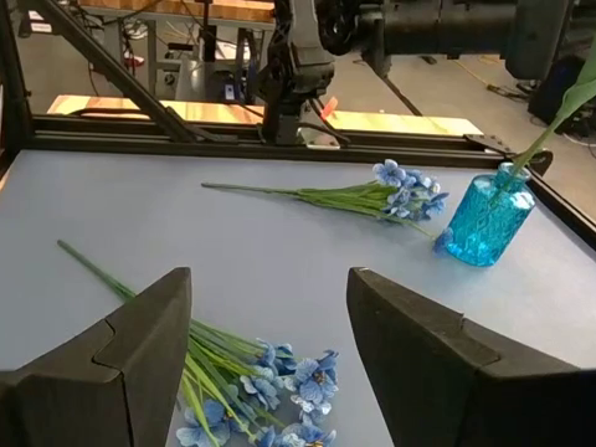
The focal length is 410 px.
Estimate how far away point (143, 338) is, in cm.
6.8
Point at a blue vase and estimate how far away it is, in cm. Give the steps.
Pixel: (496, 206)
Edges: (459, 257), (516, 173)
Size in the image = sqrt((516 - 459)^2 + (257 - 173)^2) = 102 px
Physical size: about 10.6 cm
Distance from the camera = focal length * physical size / size in the image = 410 * 10.6 / 102 = 42.6 cm
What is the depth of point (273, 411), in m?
0.294
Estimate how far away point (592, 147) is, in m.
2.773
